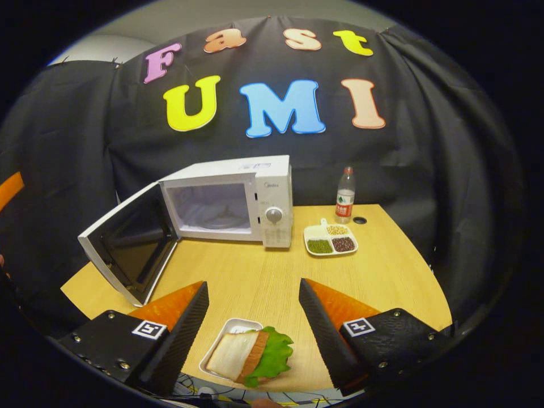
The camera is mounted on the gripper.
Operator: How far is pixel x=318, y=184 from where the picture was taken in inches? Return JSON.
Robot: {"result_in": 31.0}
Operator: In this photo, does pixel x=230, y=224 lie less than 46 inches from the point the shot was taken from? Return JSON.
Robot: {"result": true}
Operator: quick q: pixel x=234, y=200 farther from cam than pixel x=183, y=123? Return JSON.
Robot: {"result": false}
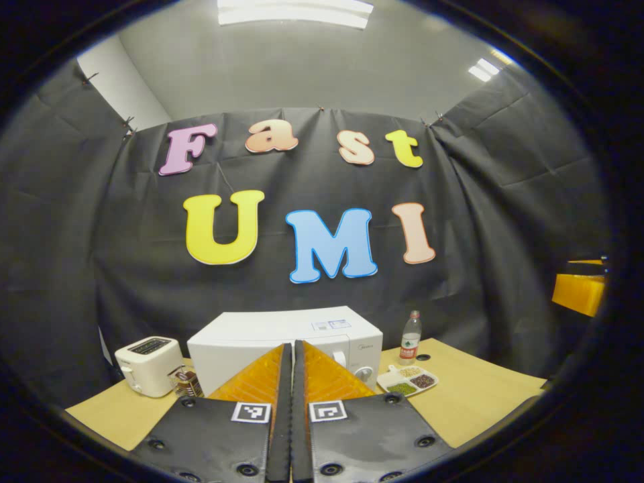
Operator: How far is pixel x=312, y=157 from where the picture was taken in inches? Return JSON.
Robot: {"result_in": 37.4}
Operator: In this photo, does pixel x=171, y=300 lie less than 60 inches from the point the shot was taken from? Return JSON.
Robot: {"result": true}
Operator: quick q: pixel x=362, y=392 farther from cam than pixel x=278, y=86? Return JSON.
Robot: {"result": false}
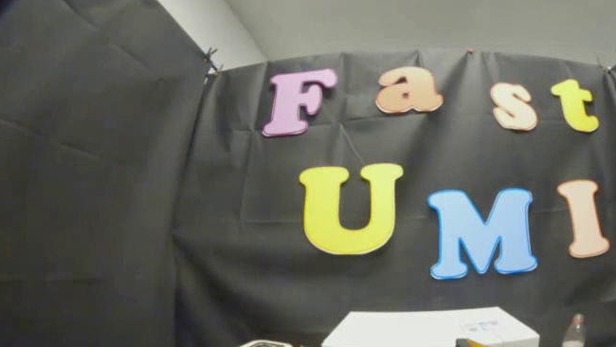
Operator: How far is pixel x=515, y=209 from where the picture was taken in inches? Return JSON.
Robot: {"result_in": 32.2}
Operator: In this photo, does pixel x=412, y=97 lie less than 18 inches from the point the shot was taken from? Return JSON.
Robot: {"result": false}
Operator: quick q: pixel x=316, y=159 farther from cam than pixel x=190, y=97? Return JSON.
Robot: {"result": false}
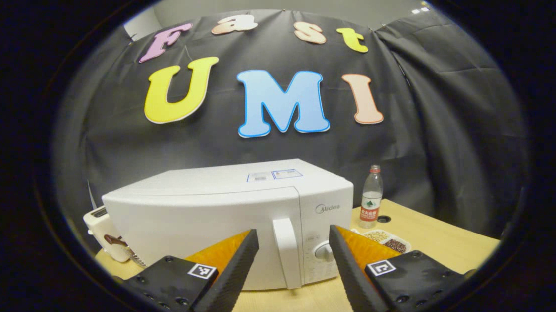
Operator: How far is pixel x=264, y=200 from where the picture was taken in inches? Return JSON.
Robot: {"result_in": 7.0}
Operator: In this photo, does pixel x=393, y=83 lie less than 65 inches from the point the shot was taken from? Return JSON.
Robot: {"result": true}
Operator: quick q: pixel x=374, y=207 farther from cam than pixel x=399, y=184? Return JSON.
Robot: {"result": false}
